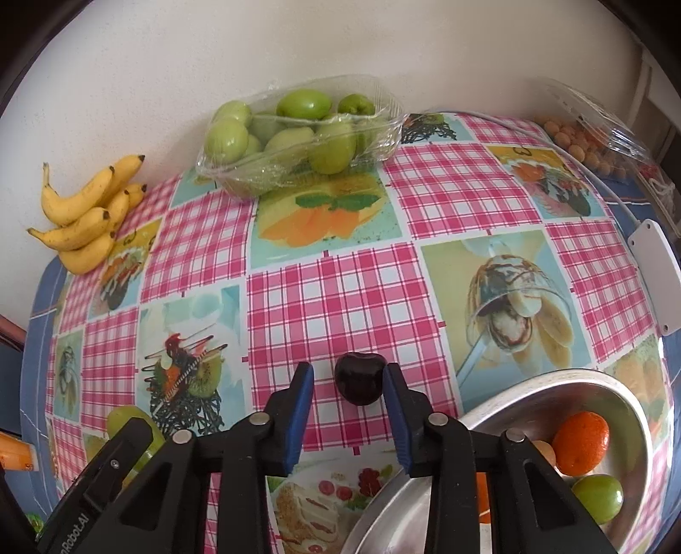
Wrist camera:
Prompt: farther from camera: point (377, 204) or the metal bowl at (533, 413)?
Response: Point (377, 204), I'd say.

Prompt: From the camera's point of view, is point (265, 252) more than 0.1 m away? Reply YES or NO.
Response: YES.

